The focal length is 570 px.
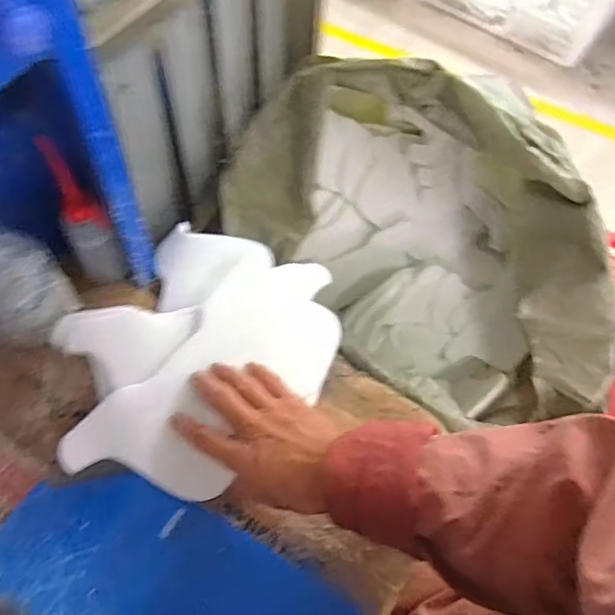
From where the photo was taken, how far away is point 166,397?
0.514 meters

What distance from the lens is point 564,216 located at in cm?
75.8

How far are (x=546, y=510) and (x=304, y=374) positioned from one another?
269 millimetres

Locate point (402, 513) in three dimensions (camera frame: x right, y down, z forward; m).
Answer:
(0.067, 0.145, 0.405)

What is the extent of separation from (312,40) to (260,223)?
14.66 inches

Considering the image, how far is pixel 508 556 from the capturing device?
1.233 ft

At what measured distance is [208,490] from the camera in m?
0.485

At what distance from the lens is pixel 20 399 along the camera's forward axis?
0.556m

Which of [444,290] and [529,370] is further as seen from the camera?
[444,290]

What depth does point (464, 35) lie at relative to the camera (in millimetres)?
2003

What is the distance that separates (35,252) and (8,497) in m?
0.221

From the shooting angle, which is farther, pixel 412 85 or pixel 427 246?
pixel 427 246

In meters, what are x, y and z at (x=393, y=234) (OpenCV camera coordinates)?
(0.155, -0.131, 1.031)

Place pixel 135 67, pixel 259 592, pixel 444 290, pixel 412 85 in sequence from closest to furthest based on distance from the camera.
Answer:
pixel 259 592
pixel 135 67
pixel 412 85
pixel 444 290

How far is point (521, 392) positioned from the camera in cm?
87.9

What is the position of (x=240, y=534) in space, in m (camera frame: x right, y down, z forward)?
(-0.059, 0.201, 0.506)

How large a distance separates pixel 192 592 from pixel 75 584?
0.096 meters

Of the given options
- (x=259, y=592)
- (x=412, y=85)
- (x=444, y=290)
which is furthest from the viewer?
(x=444, y=290)

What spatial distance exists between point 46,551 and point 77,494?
0.163ft

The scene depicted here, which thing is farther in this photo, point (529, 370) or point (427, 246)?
point (427, 246)

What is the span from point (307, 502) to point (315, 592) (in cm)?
11.7

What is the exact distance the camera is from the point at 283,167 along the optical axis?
84.6cm

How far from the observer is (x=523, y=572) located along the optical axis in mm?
375
